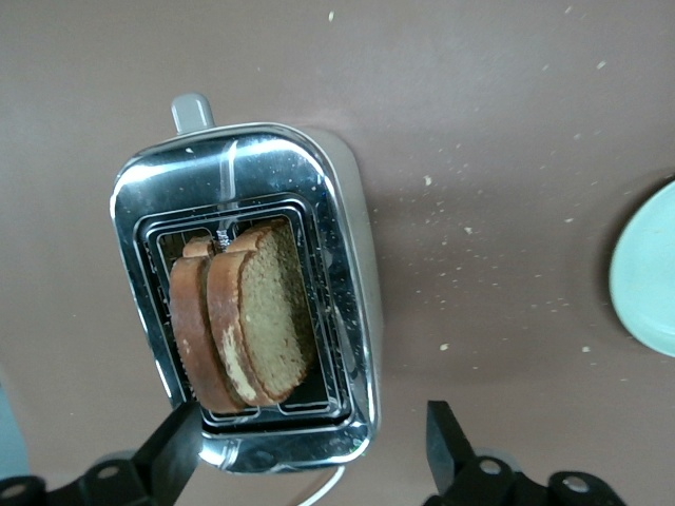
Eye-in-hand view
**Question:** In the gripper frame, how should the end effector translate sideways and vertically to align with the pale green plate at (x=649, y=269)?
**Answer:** 31.8 cm right, then 2.9 cm up

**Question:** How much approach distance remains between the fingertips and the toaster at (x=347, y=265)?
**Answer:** 9.5 cm

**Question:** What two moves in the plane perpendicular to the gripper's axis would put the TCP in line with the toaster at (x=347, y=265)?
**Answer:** 1.4 cm right, then 4.9 cm up

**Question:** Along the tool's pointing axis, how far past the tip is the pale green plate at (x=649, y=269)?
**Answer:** 24.5 cm

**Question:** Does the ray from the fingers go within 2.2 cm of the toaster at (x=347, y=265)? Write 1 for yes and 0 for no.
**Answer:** 0

